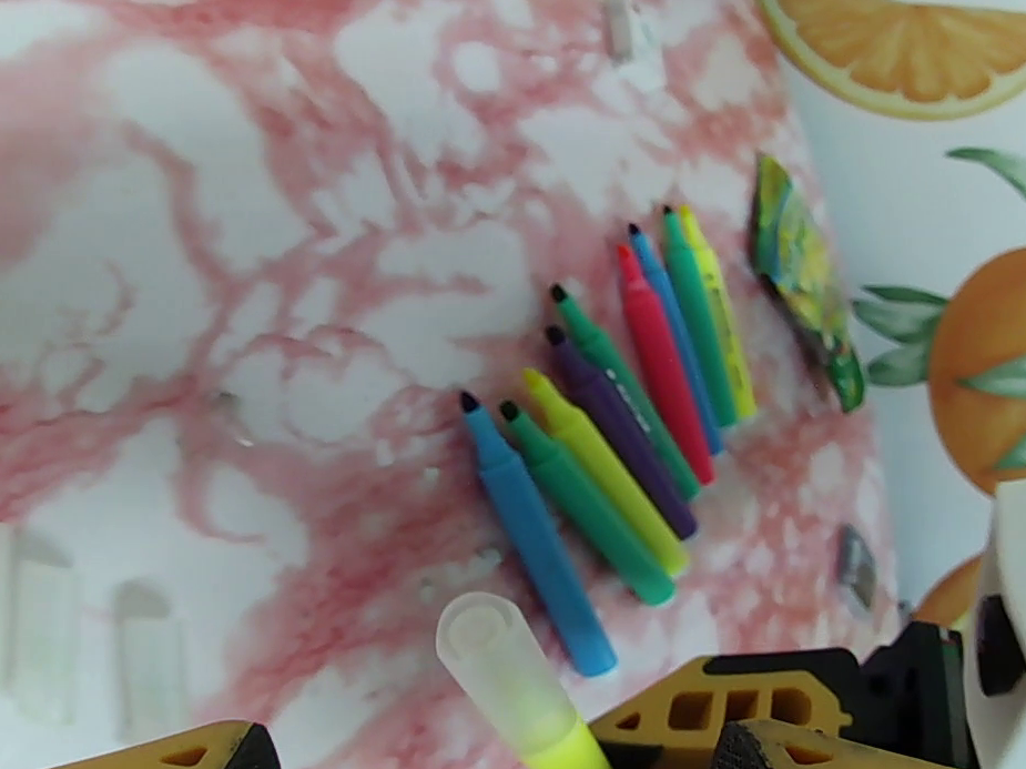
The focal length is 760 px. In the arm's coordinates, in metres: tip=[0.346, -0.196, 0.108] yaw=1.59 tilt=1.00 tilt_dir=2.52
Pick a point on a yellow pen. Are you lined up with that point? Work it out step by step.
Yellow pen: pixel (569, 425)
Going straight down, the gripper lands at: (159, 662)
Gap right in the picture ~ 0.147 m
Gap up in the picture ~ 0.081 m
Picture right, in the arm's axes = (cos(yaw), sin(yaw)) = (cos(1.59), sin(1.59)) = (-0.019, 1.000)
Picture up, in the arm's axes = (-sin(yaw), cos(yaw)) = (-1.000, -0.019)
Move = gap right * picture right + gap up * picture up = 0.147 * (-0.019, 1.000) + 0.081 * (-1.000, -0.019) = (-0.084, 0.145) m
New position = tip + move = (0.346, -0.196) + (-0.084, 0.145) = (0.262, -0.051) m
Length of the move = sqrt((-0.084)**2 + 0.145**2) = 0.168 m
Lined up (within 0.02 m)? 0.168 >= 0.02, so no
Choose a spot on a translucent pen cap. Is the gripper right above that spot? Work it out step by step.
Translucent pen cap: pixel (490, 650)
Going straight down, the gripper lands at: (159, 662)
Gap right in the picture ~ 0.024 m
Gap up in the picture ~ 0.011 m
Picture right, in the arm's axes = (cos(yaw), sin(yaw)) = (cos(1.59), sin(1.59)) = (-0.019, 1.000)
Picture up, in the arm's axes = (-sin(yaw), cos(yaw)) = (-1.000, -0.019)
Move = gap right * picture right + gap up * picture up = 0.024 * (-0.019, 1.000) + 0.011 * (-1.000, -0.019) = (-0.011, 0.024) m
New position = tip + move = (0.346, -0.196) + (-0.011, 0.024) = (0.335, -0.172) m
Length of the move = sqrt((-0.011)**2 + 0.024**2) = 0.026 m
Lined up (within 0.02 m)? 0.026 >= 0.02, so no
